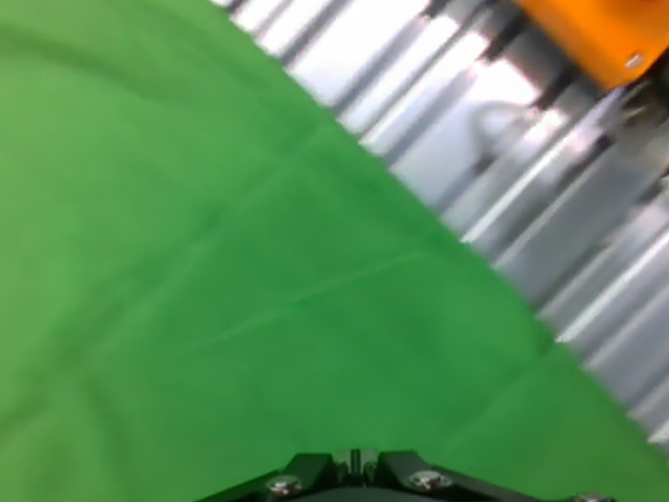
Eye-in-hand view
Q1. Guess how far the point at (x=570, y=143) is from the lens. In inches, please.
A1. about 16 in

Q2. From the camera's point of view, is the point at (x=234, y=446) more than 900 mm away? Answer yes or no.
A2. no

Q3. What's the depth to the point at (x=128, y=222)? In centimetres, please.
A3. about 41 cm

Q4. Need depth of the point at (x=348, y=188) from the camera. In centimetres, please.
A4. about 40 cm

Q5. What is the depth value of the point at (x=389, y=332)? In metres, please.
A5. about 0.41 m

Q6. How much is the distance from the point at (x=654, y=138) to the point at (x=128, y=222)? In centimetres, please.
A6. about 29 cm

